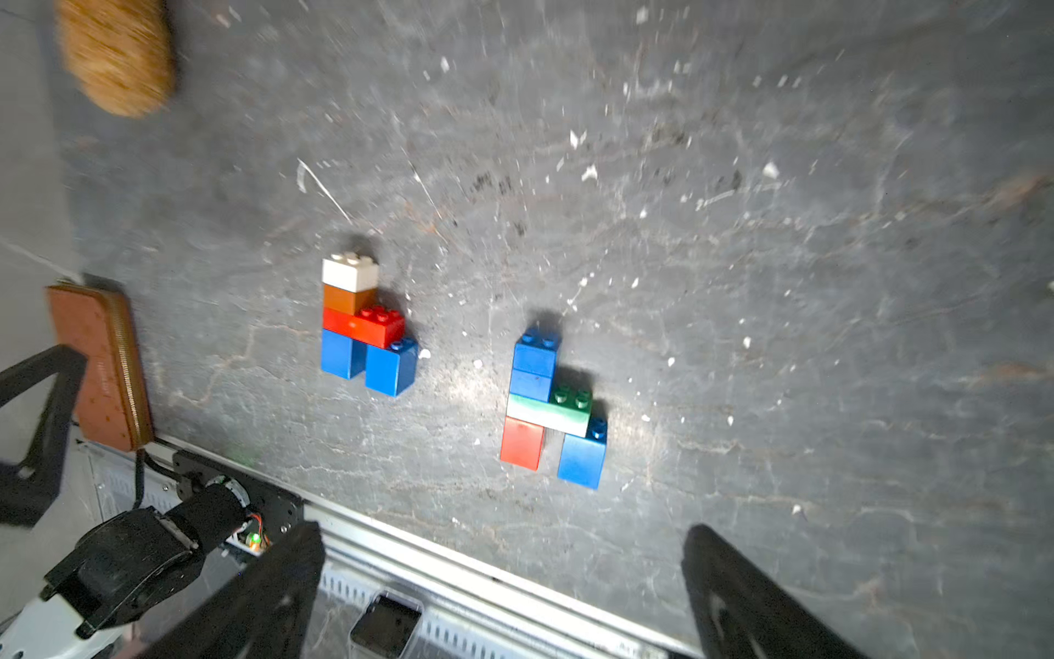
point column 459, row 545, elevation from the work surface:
0.000 m.
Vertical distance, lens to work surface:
0.287 m.
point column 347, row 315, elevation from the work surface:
0.031 m.
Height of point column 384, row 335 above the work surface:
0.031 m.
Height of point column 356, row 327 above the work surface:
0.032 m.
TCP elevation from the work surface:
0.211 m.
